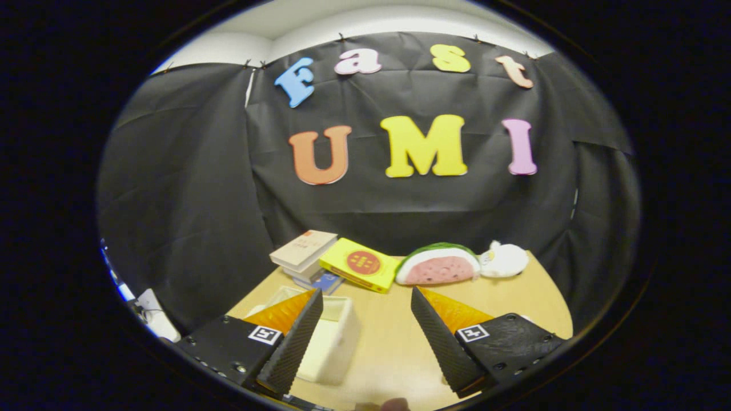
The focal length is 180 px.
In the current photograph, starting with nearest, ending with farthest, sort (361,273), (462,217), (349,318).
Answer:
(349,318) < (361,273) < (462,217)

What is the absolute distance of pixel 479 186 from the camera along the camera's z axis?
70.9 centimetres

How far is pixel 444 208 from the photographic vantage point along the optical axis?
0.775m

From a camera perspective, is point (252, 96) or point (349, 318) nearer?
point (349, 318)

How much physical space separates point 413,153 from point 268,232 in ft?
3.171

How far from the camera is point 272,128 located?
0.825m

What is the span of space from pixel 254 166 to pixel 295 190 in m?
0.335

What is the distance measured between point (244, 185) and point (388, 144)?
32.65 inches

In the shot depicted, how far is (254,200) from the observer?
36.64 inches

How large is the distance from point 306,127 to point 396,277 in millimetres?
870

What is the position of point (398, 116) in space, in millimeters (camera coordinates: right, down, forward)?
(120, -461, 704)

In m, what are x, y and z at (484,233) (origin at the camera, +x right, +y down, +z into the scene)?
(0.554, 0.140, 0.766)

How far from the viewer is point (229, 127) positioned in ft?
2.370

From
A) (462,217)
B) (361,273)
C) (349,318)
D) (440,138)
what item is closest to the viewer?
(349,318)

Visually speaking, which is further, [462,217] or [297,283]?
[462,217]

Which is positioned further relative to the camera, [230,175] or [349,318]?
[230,175]

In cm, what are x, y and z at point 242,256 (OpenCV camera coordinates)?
(-74.2, 31.8, 83.5)

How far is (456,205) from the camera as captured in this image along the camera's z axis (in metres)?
0.761

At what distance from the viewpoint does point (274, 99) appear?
0.775 m

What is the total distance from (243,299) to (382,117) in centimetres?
103.7

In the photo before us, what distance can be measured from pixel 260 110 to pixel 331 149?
594 mm

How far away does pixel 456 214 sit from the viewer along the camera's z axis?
2.525 ft

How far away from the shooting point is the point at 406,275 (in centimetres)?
56.5
